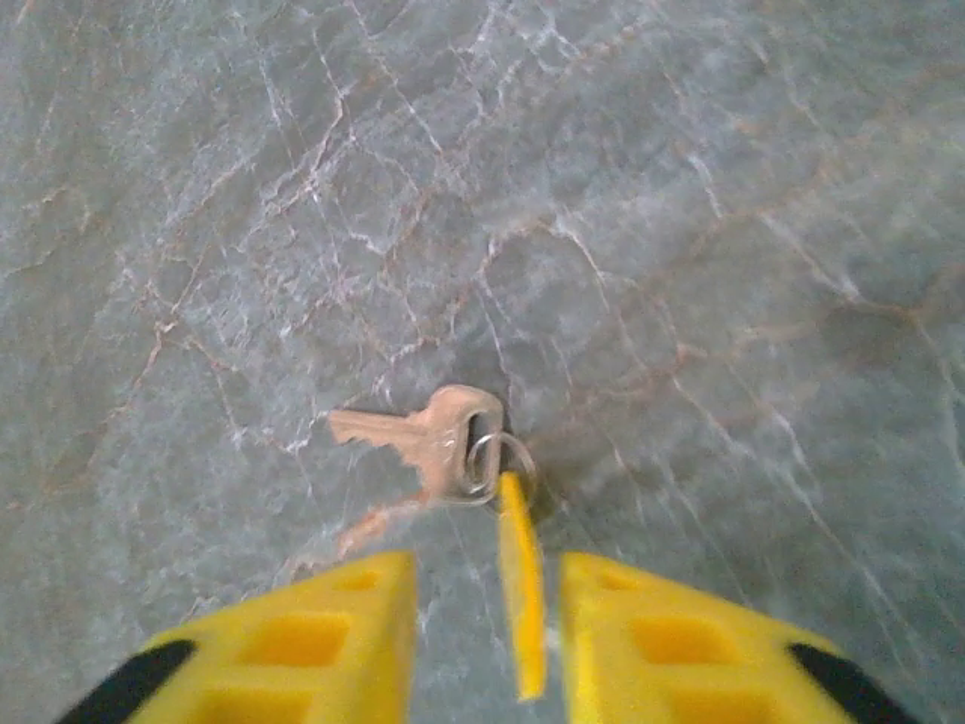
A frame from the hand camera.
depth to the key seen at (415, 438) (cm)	14
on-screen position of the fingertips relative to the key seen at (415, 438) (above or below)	below
